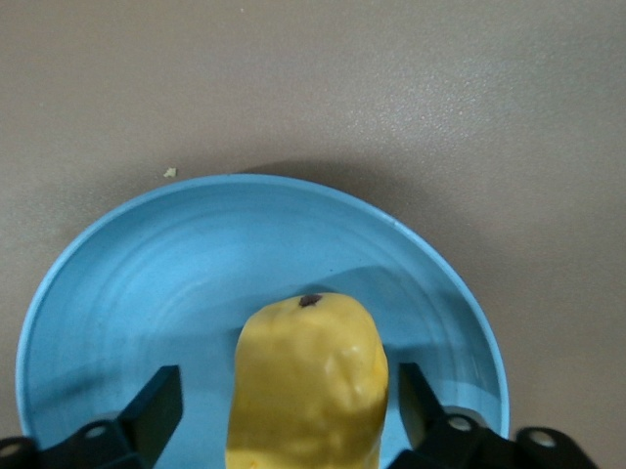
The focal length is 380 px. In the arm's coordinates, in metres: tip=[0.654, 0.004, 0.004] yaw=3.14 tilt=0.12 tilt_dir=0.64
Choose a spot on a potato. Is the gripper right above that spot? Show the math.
Potato: pixel (310, 380)
Going straight down, the gripper lands at: (290, 373)
Error right in the image ≈ 0.012 m
Error up in the image ≈ 0.018 m
Image right, in the arm's axes = (cos(yaw), sin(yaw)) = (cos(3.14), sin(3.14)) = (-1.000, 0.002)
Image up, in the arm's axes = (-sin(yaw), cos(yaw)) = (-0.002, -1.000)
Move = error right · image right + error up · image up = 0.012 · (-1.000, 0.002) + 0.018 · (-0.002, -1.000) = (-0.012, -0.018) m
New position = tip + move = (0.654, 0.004) + (-0.012, -0.018) = (0.642, -0.014) m
Length of the move = √((-0.012)² + (-0.018)²) = 0.022 m
Lined up (within 0.02 m)? 0.022 ≥ 0.02, so no
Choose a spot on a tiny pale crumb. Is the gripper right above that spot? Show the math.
Tiny pale crumb: pixel (169, 173)
Going straight down, the gripper lands at: (290, 373)
Error right in the image ≈ -0.050 m
Error up in the image ≈ 0.087 m
Image right, in the arm's axes = (cos(yaw), sin(yaw)) = (cos(3.14), sin(3.14)) = (-1.000, 0.002)
Image up, in the arm's axes = (-sin(yaw), cos(yaw)) = (-0.002, -1.000)
Move = error right · image right + error up · image up = -0.050 · (-1.000, 0.002) + 0.087 · (-0.002, -1.000) = (0.050, -0.087) m
New position = tip + move = (0.654, 0.004) + (0.050, -0.087) = (0.704, -0.083) m
Length of the move = √(0.050² + (-0.087)²) = 0.100 m
Lined up (within 0.02 m)? 0.100 ≥ 0.02, so no
